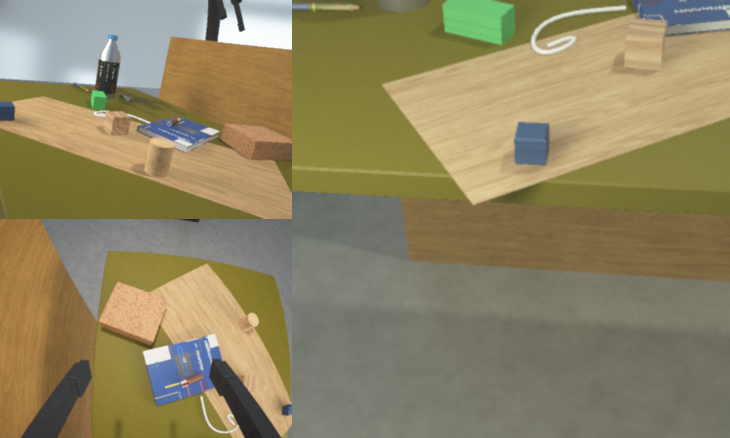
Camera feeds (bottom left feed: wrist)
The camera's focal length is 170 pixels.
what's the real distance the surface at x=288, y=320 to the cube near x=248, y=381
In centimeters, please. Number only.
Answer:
162.6
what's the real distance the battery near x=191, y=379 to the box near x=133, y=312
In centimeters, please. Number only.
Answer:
18.0
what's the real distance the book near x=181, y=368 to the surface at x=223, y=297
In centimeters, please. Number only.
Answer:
22.6
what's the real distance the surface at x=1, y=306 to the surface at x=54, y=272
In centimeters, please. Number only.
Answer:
24.2
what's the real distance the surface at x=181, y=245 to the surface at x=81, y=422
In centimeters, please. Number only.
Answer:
156.8
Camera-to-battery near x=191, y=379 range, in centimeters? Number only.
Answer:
33.4
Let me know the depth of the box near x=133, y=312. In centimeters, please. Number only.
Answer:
34.8
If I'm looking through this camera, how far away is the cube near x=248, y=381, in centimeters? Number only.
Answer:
33.1
